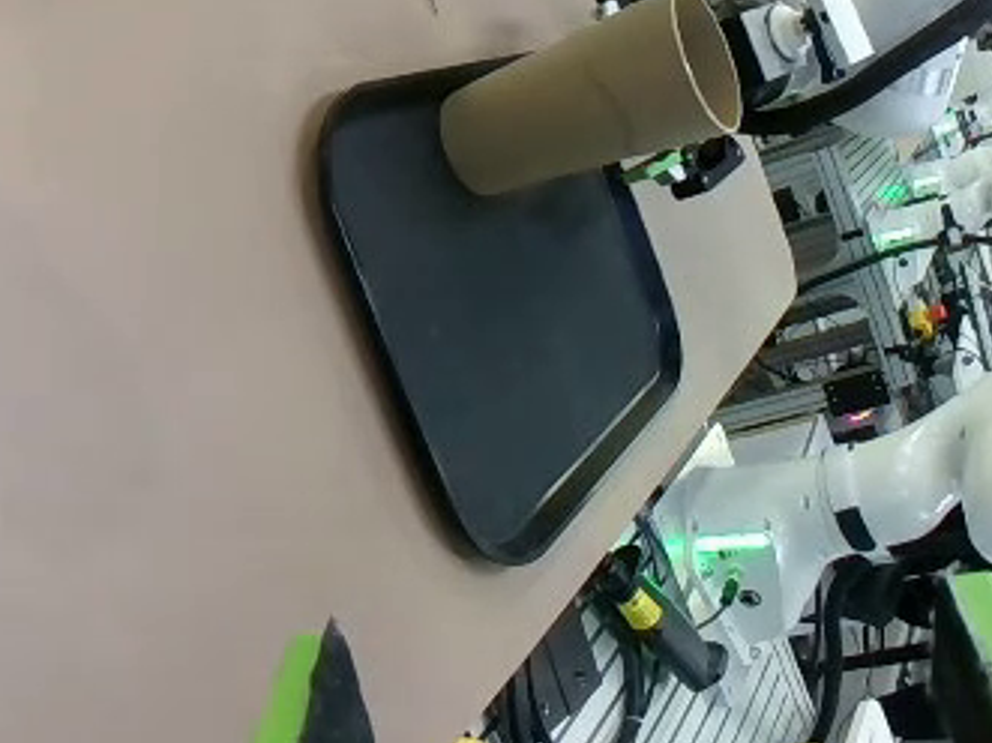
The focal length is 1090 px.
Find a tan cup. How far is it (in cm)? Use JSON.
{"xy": [639, 85], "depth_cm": 55.0}
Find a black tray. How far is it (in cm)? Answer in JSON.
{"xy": [519, 310], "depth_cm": 64.1}
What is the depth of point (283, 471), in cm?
42.7
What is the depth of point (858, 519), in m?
1.039
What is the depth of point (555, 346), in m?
0.668
